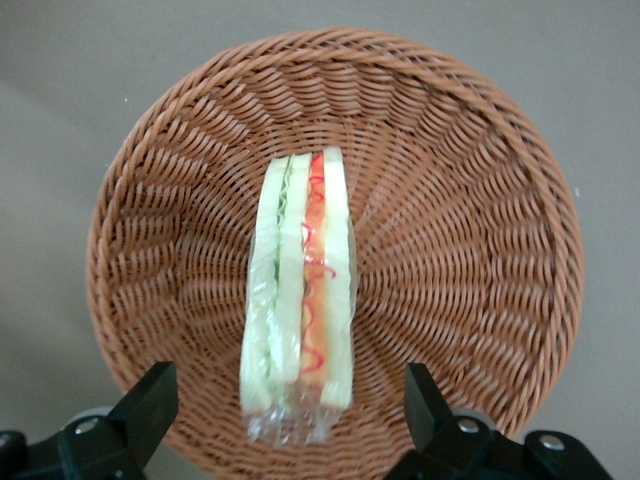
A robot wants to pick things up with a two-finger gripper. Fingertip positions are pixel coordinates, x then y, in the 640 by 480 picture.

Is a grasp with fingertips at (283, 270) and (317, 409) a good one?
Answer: No

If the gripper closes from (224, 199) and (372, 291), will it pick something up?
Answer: No

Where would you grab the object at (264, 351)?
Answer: [[227, 314], [372, 308]]

